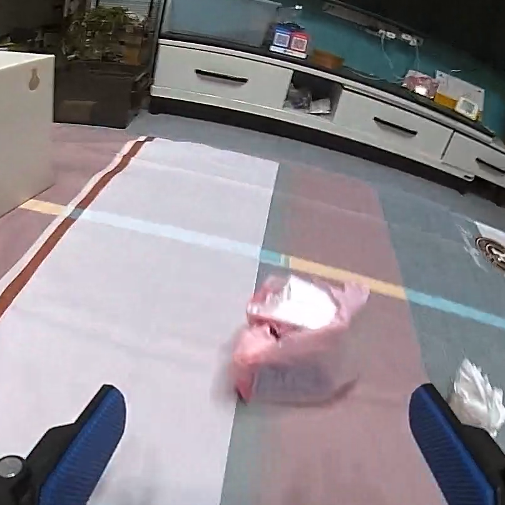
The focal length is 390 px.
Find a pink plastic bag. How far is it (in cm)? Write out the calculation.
Pixel: (289, 355)
Opposite edges: (239, 334), (349, 349)
Span in pixels = sqrt((349 - 239)^2 + (349 - 334)^2) = 111 px
True span: about 5.4 cm
Distance from the camera = focal length * true span / span in pixels = 390 * 5.4 / 111 = 19.0 cm
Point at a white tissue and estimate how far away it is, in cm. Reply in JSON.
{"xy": [477, 403], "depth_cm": 18.5}
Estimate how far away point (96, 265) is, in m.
0.241
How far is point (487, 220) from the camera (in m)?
1.718
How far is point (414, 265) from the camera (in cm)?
34.0
